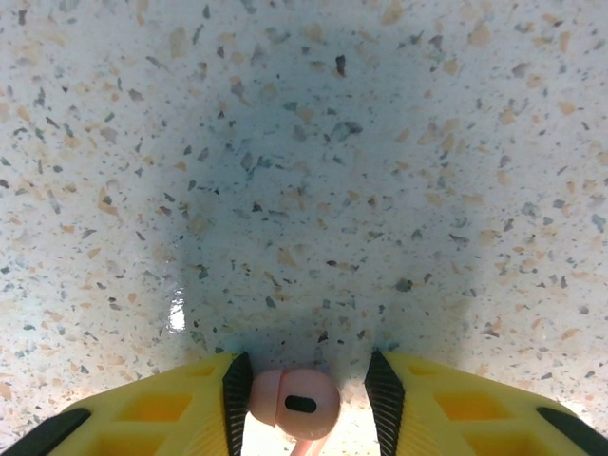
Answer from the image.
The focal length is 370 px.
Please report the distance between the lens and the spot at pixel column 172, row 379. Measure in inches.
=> 2.9 inches
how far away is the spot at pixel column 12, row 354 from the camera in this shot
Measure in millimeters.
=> 95 millimeters
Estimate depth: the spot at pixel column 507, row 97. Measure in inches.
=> 2.7 inches
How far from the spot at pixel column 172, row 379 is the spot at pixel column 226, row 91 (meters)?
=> 0.058 meters
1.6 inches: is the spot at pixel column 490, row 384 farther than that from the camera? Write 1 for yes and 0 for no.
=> 1
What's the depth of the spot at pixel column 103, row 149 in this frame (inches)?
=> 3.0 inches
